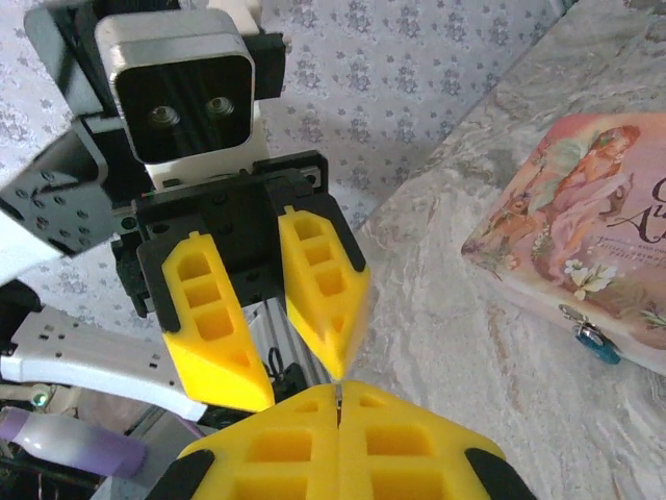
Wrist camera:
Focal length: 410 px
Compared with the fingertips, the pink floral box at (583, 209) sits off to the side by 0.200 m right.
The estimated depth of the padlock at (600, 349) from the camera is 0.307 m.
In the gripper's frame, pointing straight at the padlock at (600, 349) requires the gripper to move down.
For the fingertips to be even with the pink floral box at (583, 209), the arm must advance 0.237 m.
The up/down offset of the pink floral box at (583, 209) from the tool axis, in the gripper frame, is 0.037 m down.
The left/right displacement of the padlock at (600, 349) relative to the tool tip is 0.203 m right.
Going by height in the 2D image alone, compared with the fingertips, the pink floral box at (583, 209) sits higher.
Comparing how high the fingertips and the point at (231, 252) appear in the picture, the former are lower.
